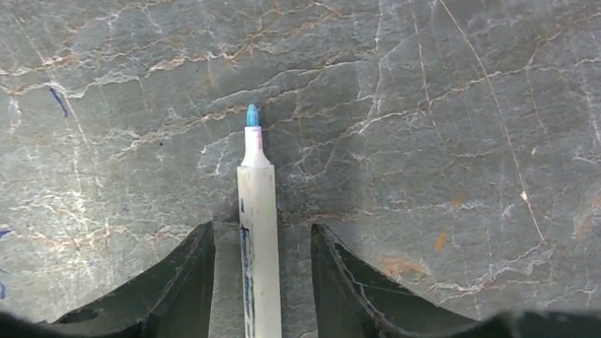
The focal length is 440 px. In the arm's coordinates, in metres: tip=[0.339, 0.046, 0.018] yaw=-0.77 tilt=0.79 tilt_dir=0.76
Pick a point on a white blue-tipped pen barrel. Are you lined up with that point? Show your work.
White blue-tipped pen barrel: pixel (257, 273)
Going straight down, the gripper lands at: (262, 232)
Offset right in the picture ≈ -0.002 m
Offset up in the picture ≈ -0.014 m
Picture right, in the arm's axes = (cos(yaw), sin(yaw)) = (cos(-0.77), sin(-0.77)) = (0.718, -0.696)
Picture up, in the arm's axes = (-sin(yaw), cos(yaw)) = (0.696, 0.718)
Move = offset right × picture right + offset up × picture up = -0.002 × (0.718, -0.696) + (-0.014) × (0.696, 0.718) = (-0.011, -0.009) m
New position = tip + move = (0.339, 0.046) + (-0.011, -0.009) = (0.328, 0.037) m
Distance to move = √((-0.011)² + (-0.009)²) = 0.014 m
Lined up (within 0.02 m)? 0.014 < 0.02, so yes
